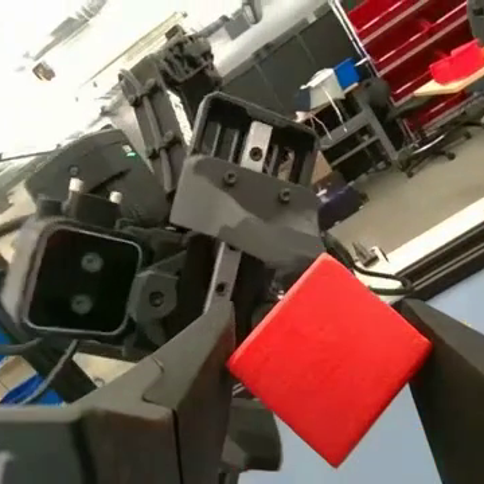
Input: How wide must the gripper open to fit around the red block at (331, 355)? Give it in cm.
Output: 2.8 cm.
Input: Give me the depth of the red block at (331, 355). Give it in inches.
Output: 3.3 in.
